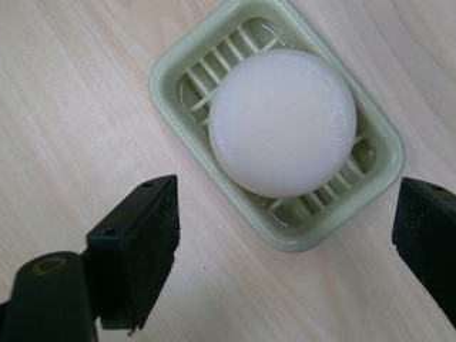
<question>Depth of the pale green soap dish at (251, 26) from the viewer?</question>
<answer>Maybe 17 cm.</answer>
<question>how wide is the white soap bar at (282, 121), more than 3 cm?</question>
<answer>Yes</answer>
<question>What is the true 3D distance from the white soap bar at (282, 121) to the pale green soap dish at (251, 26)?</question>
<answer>Just about 7 cm.</answer>
